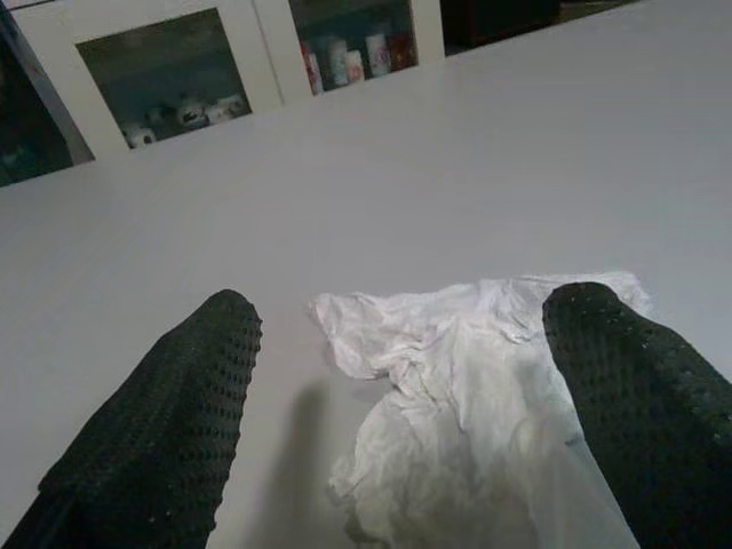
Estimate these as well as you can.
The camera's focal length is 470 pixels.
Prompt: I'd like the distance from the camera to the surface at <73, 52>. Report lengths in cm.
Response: 72.9

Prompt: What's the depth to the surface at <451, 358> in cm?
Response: 17.1

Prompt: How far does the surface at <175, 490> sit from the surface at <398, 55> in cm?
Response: 99.0

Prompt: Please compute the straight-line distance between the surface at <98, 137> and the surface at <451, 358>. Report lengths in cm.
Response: 83.8

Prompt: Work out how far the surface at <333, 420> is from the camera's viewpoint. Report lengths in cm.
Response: 16.2

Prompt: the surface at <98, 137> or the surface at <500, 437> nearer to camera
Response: surface at <500, 437>

